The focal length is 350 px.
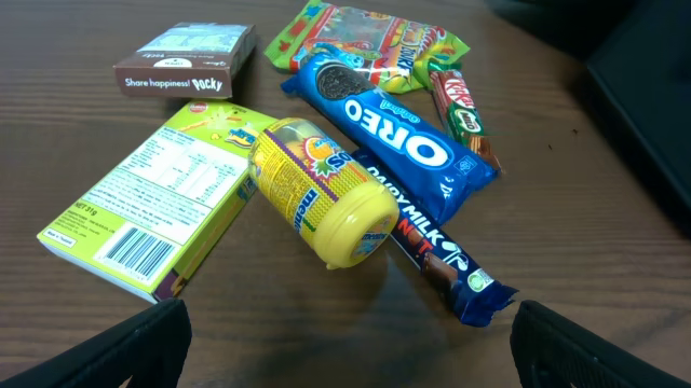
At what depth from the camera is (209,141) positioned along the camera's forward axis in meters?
0.244

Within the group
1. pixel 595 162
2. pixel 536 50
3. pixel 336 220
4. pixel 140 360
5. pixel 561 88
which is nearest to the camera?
pixel 140 360

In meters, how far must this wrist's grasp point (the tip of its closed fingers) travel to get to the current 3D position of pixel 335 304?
0.117

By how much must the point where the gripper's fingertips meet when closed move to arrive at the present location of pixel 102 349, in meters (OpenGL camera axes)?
(-0.045, 0.005, 0.030)

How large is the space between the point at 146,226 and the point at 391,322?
0.152 metres

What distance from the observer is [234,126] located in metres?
0.255

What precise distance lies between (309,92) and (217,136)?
0.274ft

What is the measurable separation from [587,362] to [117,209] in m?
0.230

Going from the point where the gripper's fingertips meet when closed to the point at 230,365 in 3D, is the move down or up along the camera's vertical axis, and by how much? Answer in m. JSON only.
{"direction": "down", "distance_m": 0.057}

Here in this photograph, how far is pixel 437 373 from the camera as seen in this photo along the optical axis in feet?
0.618

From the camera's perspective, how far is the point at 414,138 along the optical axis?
0.243m

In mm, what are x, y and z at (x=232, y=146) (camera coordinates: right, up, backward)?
(-80, 34, -243)

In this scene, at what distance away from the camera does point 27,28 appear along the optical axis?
0.362m

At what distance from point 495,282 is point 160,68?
25.9 cm

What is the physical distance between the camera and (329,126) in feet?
0.982

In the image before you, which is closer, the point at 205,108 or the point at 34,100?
the point at 205,108

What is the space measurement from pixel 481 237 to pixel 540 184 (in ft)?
0.253

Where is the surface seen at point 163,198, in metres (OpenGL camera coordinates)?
(-0.113, -0.003, -0.213)

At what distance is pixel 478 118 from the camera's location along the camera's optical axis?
28.8 centimetres

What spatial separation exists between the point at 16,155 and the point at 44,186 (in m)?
0.044

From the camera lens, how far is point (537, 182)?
0.276 metres

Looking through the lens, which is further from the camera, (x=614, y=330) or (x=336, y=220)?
(x=614, y=330)

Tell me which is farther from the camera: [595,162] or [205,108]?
[595,162]

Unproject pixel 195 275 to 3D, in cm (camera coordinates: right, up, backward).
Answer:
(-9.3, -4.9, -21.3)

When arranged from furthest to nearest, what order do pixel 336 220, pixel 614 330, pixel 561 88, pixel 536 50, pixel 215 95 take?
pixel 536 50, pixel 561 88, pixel 215 95, pixel 614 330, pixel 336 220

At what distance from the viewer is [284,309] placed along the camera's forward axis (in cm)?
20.4

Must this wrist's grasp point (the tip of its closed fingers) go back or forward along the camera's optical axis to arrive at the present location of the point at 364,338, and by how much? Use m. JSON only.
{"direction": "forward", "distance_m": 0.102}
